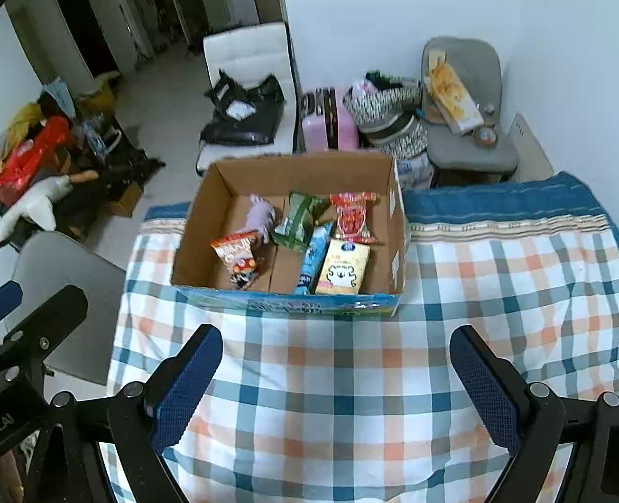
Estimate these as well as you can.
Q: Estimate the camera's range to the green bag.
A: 48.4 centimetres
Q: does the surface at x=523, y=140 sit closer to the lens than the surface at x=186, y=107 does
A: Yes
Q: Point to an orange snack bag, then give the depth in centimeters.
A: x=238, y=253, 44.9 centimetres
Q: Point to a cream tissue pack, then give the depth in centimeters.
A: x=343, y=267, 42.6 centimetres
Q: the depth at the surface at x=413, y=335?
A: 40.9 centimetres
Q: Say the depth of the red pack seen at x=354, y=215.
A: 48.9 centimetres
